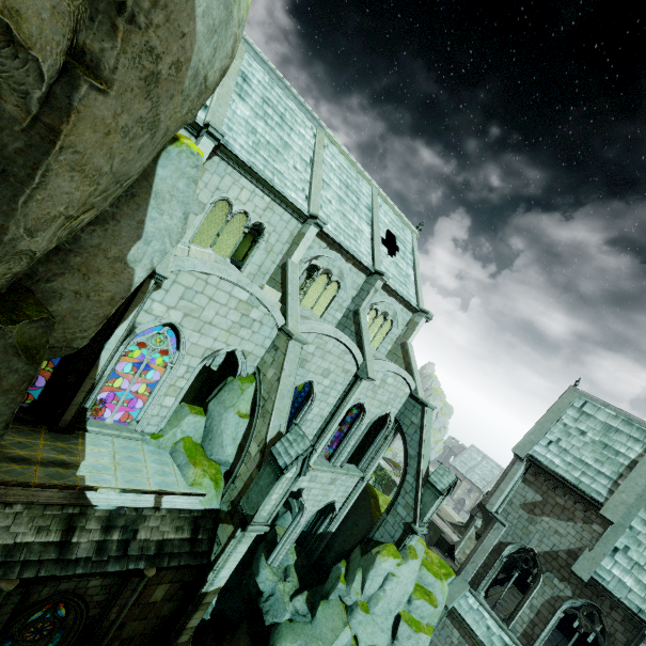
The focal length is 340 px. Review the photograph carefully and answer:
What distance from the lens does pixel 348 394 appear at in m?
18.6

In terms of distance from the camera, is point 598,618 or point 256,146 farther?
point 598,618

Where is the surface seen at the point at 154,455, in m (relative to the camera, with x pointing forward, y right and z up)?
(12.91, -6.38, -4.98)

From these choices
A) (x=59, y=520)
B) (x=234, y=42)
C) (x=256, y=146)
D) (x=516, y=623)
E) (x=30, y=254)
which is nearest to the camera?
(x=30, y=254)

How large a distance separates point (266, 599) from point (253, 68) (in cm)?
2942

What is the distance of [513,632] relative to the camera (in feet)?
63.0

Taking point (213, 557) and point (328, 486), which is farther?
point (328, 486)

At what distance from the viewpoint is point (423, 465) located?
20.5 meters

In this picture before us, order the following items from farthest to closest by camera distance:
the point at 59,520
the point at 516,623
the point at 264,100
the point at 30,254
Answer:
1. the point at 516,623
2. the point at 264,100
3. the point at 59,520
4. the point at 30,254

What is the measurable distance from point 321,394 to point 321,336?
138 inches

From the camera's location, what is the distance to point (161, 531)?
1143 centimetres

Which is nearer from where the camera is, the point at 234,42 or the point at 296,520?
the point at 234,42

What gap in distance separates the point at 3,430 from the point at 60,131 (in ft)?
15.0

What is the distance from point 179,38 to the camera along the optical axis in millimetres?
4855

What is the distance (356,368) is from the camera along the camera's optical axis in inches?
739

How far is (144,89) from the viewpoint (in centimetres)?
490

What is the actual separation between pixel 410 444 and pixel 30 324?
66.7ft

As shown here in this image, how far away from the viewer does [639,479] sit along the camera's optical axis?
60.7 feet

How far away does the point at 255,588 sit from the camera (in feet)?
71.7

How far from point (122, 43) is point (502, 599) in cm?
3366

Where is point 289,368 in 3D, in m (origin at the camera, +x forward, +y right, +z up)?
(13.89, -1.35, -1.85)

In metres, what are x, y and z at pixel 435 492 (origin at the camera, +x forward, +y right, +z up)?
(19.57, 6.31, -9.56)

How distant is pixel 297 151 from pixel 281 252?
5.76 m
